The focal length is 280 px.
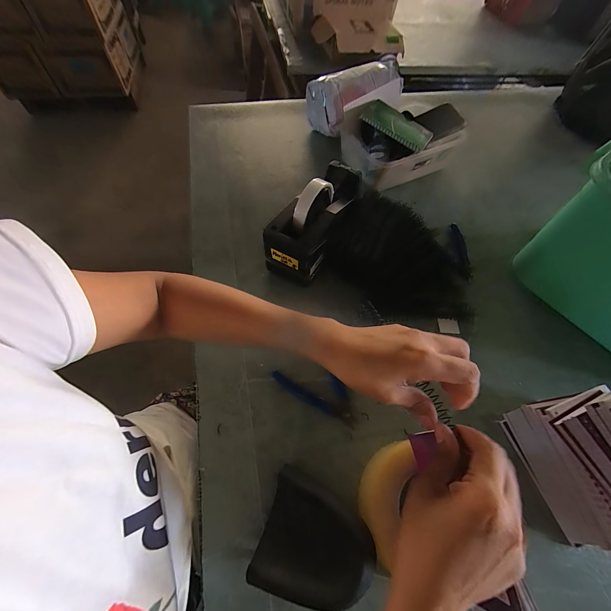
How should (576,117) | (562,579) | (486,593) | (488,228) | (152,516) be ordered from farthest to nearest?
(576,117)
(488,228)
(562,579)
(152,516)
(486,593)

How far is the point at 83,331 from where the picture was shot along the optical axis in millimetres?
219

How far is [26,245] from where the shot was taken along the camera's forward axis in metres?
0.20

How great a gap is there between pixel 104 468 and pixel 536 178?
909 millimetres

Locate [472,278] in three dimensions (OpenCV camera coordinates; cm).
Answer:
(28.1, -4.5, 47.2)

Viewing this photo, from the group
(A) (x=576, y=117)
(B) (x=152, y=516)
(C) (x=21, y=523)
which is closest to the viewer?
(C) (x=21, y=523)

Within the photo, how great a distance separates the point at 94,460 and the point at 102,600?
7.8 cm

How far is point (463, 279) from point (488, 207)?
223mm

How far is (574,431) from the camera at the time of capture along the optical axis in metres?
0.27

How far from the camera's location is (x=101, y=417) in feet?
0.67

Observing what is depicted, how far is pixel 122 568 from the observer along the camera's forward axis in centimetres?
18.0

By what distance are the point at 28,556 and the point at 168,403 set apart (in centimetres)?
36.5

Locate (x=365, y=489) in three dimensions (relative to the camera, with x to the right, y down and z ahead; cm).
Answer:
(6.4, 19.7, 30.0)

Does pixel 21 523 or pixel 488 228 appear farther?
pixel 488 228

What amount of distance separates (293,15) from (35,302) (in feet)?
6.21

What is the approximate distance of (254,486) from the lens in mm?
318

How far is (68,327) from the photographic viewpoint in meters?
0.21

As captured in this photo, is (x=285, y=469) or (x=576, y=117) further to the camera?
(x=576, y=117)

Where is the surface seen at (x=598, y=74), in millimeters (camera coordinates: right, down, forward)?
(755, -595, 722)

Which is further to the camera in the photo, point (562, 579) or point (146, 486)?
point (562, 579)

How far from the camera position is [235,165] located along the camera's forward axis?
1.967 feet

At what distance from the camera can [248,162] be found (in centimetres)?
60.7

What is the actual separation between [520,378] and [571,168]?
0.62 meters
